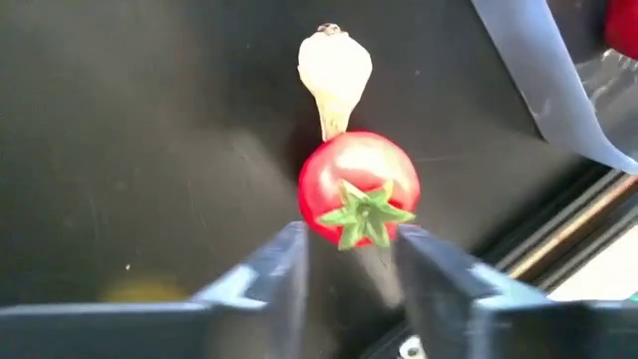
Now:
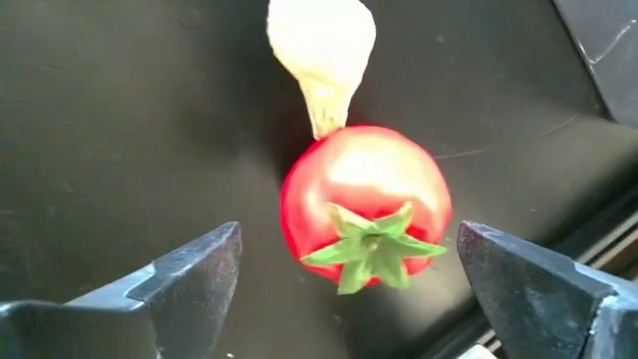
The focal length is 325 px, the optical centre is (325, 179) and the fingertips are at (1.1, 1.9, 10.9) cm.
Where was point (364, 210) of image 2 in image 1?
[361, 186]
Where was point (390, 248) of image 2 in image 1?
[376, 216]
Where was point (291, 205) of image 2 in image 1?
[308, 183]
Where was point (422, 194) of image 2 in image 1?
[399, 179]
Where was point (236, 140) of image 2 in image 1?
[260, 142]
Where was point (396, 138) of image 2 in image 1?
[383, 140]
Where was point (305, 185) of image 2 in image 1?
[319, 169]
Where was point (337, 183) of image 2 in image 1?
[342, 168]
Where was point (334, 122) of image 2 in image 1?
[338, 128]
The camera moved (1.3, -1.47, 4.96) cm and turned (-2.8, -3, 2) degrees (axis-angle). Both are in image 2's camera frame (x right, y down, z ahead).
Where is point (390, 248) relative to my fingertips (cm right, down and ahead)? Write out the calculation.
In image 1: (376, 216)
Lens distortion: small
Without the rotation = (376, 216) rotated by (2.8, 3, -2) degrees = (394, 198)
Shift in y = 198 - 248 = -50 px
Pixels from centre = 198 - 179 = 19 px
Depth = (focal length * move down - pixels from centre * move ahead) / shift = (325 * (-1.47) - 19 * 4.96) / (-50) = (-477.75 - 94.24) / (-50) = -571.99 / (-50) = 11.4 cm
Right of the camera = (x - centre x) * depth / focal length = (390 - 325) * 11.4 / 325 = 2.3 cm
Down from the camera = (y - centre y) * depth / focal length = (248 - 179) * 11.4 / 325 = 2.4 cm
Offset = (right, down, depth) - fingertips = (2.3, 2.4, 11.4) - (1.1, 1.9, 10.9) = (1.2, 0.5, 0.5) cm
Between the fingers? yes
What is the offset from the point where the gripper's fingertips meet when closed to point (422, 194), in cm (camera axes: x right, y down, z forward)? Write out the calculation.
In image 1: (399, 179)
Lens distortion: small
Without the rotation = (399, 179) rotated by (2.8, 3, -2) degrees = (417, 160)
Shift in y = 160 - 194 = -34 px
Pixels from centre = 160 - 179 = -19 px
Depth = (focal length * move down - pixels from centre * move ahead) / shift = (325 * (-1.47) - (-19) * 4.96) / (-34) = (-477.75 - (-94.24)) / (-34) = -383.51 / (-34) = 11.3 cm
Right of the camera = (x - centre x) * depth / focal length = (422 - 325) * 11.3 / 325 = 3.4 cm
Down from the camera = (y - centre y) * depth / focal length = (194 - 179) * 11.3 / 325 = 0.5 cm
Offset = (right, down, depth) - fingertips = (3.4, 0.5, 11.3) - (1.1, 1.9, 10.9) = (2.3, -1.4, 0.4) cm
Between the fingers? maybe
